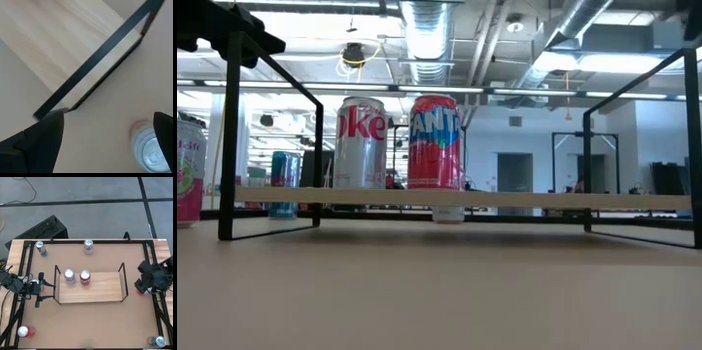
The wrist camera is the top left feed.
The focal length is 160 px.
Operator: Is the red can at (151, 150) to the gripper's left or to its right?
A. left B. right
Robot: B
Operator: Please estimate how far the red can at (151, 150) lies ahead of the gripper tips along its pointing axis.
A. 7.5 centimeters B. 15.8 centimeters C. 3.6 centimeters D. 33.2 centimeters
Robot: A
